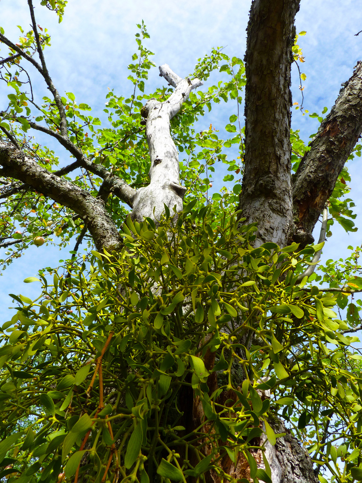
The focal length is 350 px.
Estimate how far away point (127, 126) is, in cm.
198.7
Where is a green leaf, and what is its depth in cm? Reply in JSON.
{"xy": [133, 446], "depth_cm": 39.3}
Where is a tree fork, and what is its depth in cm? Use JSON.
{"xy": [162, 152], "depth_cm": 129.4}
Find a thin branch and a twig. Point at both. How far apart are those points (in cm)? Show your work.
Thin branch: pixel (90, 165), depth ≈ 151.0 cm
Twig: pixel (319, 252), depth ≈ 119.9 cm
Difference across the image ≈ 94.5 cm
Depth difference = 151.0 - 119.9 = 31.1 cm
Total distance = √(difference across the image² + depth difference²) = √(94.5² + 31.1²) = 99.5 cm
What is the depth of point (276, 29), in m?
0.835
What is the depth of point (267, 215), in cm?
86.3
